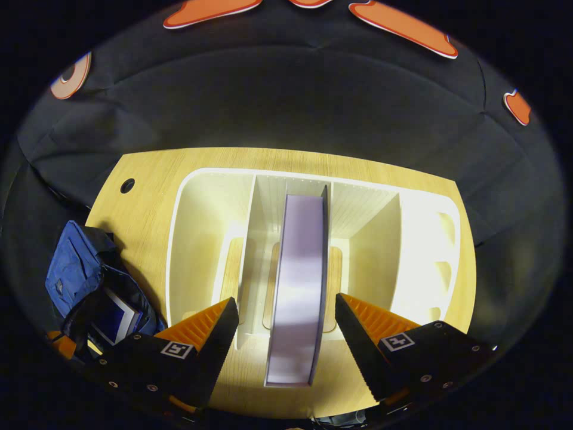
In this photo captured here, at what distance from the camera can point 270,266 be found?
310mm

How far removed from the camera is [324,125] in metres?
0.31

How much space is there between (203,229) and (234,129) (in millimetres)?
248

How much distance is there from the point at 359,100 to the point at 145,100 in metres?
0.38

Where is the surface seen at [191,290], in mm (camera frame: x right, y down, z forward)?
(-129, 117, 219)

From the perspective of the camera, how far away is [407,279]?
0.534 ft

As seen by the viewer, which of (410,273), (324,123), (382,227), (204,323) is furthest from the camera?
(324,123)

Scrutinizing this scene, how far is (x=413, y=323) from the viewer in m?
0.08

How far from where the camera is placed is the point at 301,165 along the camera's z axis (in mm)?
420

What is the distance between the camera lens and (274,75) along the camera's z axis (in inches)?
7.78

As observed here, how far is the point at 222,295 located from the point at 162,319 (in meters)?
0.16

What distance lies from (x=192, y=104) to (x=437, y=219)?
1.401 ft

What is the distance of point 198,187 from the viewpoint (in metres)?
0.20

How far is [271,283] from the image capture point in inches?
11.81

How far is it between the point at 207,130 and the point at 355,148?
327 millimetres

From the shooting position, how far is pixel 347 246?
1.058 ft

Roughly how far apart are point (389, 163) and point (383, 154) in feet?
0.17

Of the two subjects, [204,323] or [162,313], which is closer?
[204,323]

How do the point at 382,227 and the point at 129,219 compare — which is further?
the point at 129,219

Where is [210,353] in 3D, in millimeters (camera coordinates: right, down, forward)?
(-40, 85, 71)

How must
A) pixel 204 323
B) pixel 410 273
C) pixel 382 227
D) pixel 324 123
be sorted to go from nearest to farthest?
pixel 204 323 → pixel 410 273 → pixel 382 227 → pixel 324 123

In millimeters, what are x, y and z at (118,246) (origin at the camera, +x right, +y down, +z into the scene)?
(-406, 83, 322)

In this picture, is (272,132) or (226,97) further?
(272,132)
